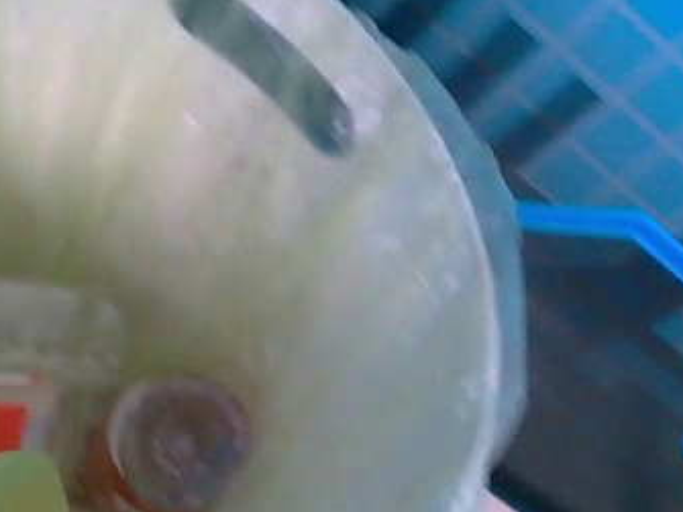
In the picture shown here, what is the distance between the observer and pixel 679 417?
1.627 ft

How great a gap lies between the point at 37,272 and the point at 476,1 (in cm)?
24.9

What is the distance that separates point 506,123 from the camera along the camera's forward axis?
15.71 inches

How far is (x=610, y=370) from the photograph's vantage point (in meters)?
0.491

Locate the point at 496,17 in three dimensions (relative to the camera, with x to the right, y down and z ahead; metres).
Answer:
(0.073, -0.112, 0.362)

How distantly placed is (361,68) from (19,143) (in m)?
0.162

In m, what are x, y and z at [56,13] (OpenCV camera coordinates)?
(-0.107, -0.092, 0.309)

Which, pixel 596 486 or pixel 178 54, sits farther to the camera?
pixel 596 486

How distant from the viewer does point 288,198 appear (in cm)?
33.4

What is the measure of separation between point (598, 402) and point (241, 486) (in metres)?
0.281

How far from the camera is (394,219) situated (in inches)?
11.43

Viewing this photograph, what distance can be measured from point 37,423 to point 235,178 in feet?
0.414

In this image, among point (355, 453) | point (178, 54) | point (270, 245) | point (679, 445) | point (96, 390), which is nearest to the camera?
point (355, 453)

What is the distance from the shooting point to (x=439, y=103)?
0.288 meters

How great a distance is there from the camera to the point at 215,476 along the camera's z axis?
0.330 meters

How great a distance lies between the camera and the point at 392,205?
0.291 m

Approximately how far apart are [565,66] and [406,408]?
0.637 ft

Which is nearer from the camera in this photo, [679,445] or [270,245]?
[270,245]

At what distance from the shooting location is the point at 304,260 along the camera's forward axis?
331mm

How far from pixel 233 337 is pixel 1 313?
0.357 feet

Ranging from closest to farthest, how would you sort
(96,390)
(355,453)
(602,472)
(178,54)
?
(355,453) < (178,54) < (96,390) < (602,472)

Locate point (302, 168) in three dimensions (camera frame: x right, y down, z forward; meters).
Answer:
(-0.015, -0.036, 0.323)

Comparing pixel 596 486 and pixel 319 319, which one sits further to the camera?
pixel 596 486
